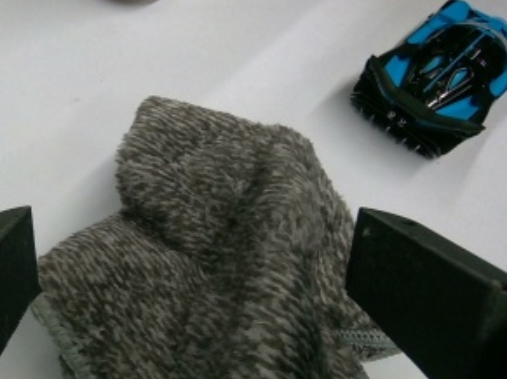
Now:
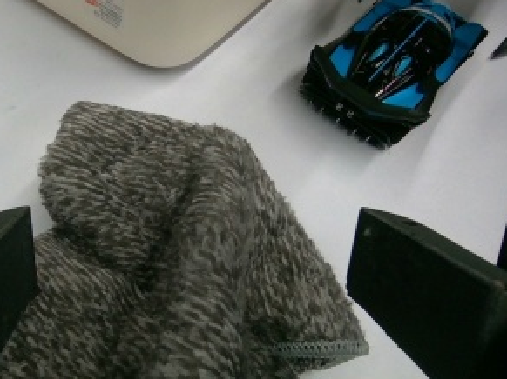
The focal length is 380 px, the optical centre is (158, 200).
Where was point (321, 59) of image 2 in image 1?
[376, 69]
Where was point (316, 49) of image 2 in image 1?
[372, 59]
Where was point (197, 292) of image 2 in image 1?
[276, 269]
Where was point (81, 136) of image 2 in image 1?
[155, 127]
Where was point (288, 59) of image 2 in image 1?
[340, 67]
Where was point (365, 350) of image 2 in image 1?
hidden
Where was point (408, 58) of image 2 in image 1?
[463, 71]
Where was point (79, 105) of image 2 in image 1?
[152, 99]
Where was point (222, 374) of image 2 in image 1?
[300, 340]
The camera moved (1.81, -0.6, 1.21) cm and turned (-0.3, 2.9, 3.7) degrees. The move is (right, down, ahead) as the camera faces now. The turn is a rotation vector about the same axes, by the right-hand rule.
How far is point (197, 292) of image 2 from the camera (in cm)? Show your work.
In image 1: (276, 269)
Lens distortion: small
With the camera's turn undone = (276, 269) rotated by (0.3, -2.9, -3.7) degrees = (259, 259)
Disparity in x = 259 - 197 = 62 px
Pixels from centre = 259 - 158 = 101 px
Depth = (focal length * move right - pixels from centre * move ahead) / disparity = (380 * 1.81 - 101 * 1.21) / 62 = (687.8 - 122.21) / 62 = 565.59 / 62 = 9.1 cm
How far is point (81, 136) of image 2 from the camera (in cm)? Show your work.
In image 1: (155, 127)
Lens distortion: small
With the camera's turn undone = (155, 127) rotated by (0.3, -2.9, -3.7) degrees = (131, 126)
Disparity in x = 131 - 81 = 50 px
Pixels from centre = 131 - 158 = -27 px
Depth = (focal length * move right - pixels from centre * move ahead) / disparity = (380 * 1.81 - (-27) * 1.21) / 50 = (687.8 - (-32.67)) / 50 = 720.47 / 50 = 14.4 cm
